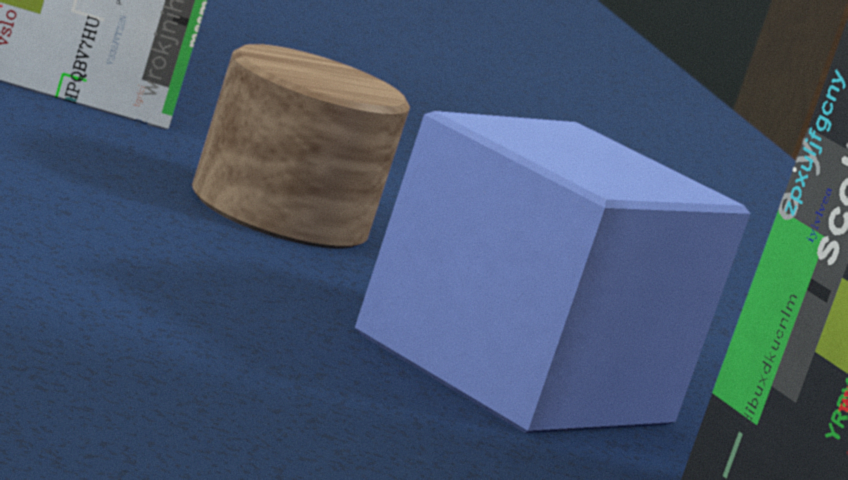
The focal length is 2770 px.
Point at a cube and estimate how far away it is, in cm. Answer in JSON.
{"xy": [550, 272], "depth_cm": 54.2}
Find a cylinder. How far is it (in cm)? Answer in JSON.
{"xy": [300, 146], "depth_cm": 62.1}
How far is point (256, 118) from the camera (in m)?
0.62
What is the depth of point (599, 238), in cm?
53.6
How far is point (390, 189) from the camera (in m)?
0.71
